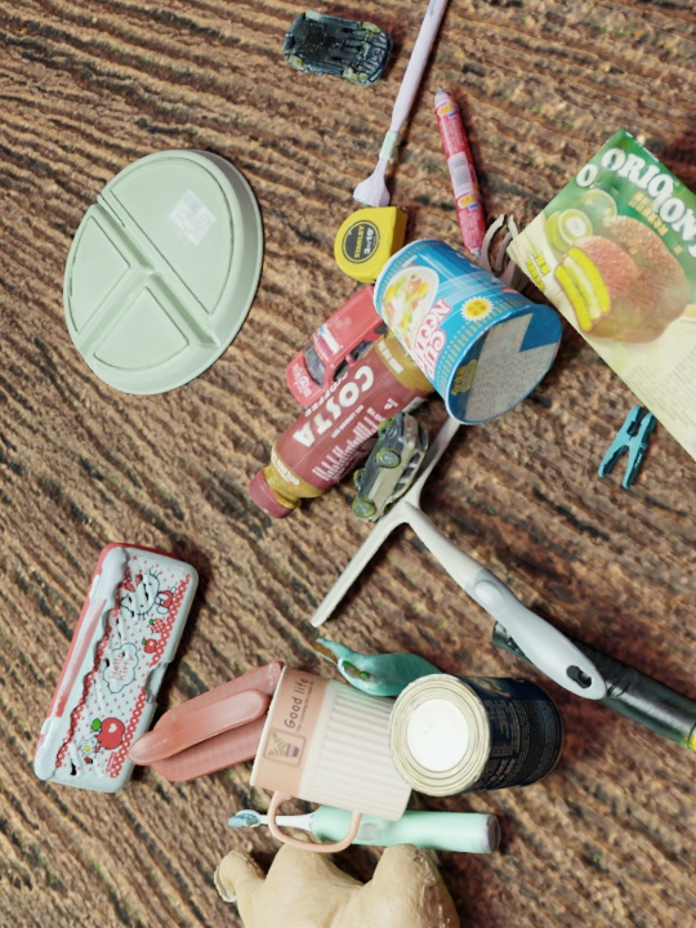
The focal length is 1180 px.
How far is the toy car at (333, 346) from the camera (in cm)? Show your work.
Opposite edges: (373, 304), (289, 390)
Real size ≈ 9.4 cm
Size in pixels = sqrt((373 - 289)^2 + (390 - 304)^2) = 120 px
Depth = focal length * real size / size in pixels = 1180 * 9.4 / 120 = 92.4 cm
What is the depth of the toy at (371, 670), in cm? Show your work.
Opposite edges: (324, 653), (442, 672)
Real size ≈ 8.4 cm
Size in pixels = sqrt((442 - 324)^2 + (672 - 653)^2) = 120 px
Depth = focal length * real size / size in pixels = 1180 * 8.4 / 120 = 82.6 cm
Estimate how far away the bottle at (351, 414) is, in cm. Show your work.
Opposite edges: (259, 507), (411, 359)
Real size ≈ 16.2 cm
Size in pixels = sqrt((411 - 259)^2 + (507 - 359)^2) = 212 px
Depth = focal length * real size / size in pixels = 1180 * 16.2 / 212 = 90.2 cm
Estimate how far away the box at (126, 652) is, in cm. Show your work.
Opposite edges: (156, 550), (75, 787)
Real size ≈ 20.4 cm
Size in pixels = sqrt((156 - 75)^2 + (787 - 550)^2) = 250 px
Depth = focal length * real size / size in pixels = 1180 * 20.4 / 250 = 96.3 cm
